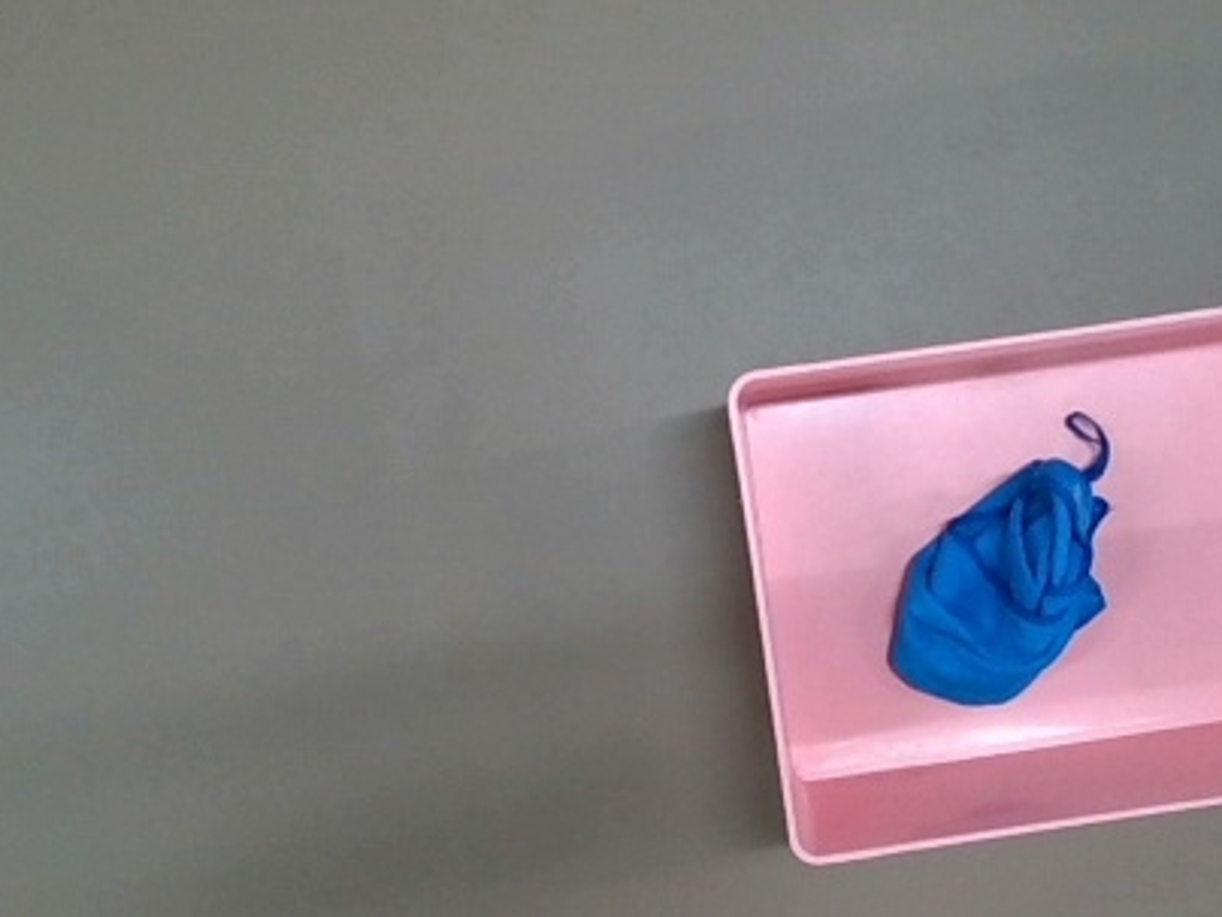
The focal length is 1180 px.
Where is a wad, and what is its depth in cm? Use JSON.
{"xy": [1002, 582], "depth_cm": 63.1}
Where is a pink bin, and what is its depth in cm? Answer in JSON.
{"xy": [1066, 812], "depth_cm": 58.7}
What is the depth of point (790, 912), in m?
0.681
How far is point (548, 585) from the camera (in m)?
0.658
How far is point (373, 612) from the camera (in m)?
0.658
